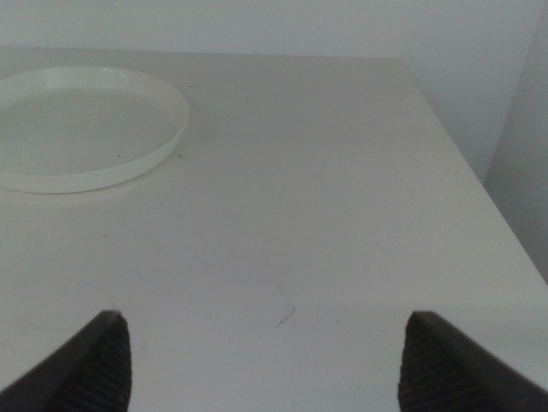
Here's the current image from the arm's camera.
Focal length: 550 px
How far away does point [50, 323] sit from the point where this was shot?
about 0.294 m
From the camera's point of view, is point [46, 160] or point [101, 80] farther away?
point [101, 80]
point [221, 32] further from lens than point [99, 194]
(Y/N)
Y
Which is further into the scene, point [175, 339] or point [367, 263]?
point [367, 263]
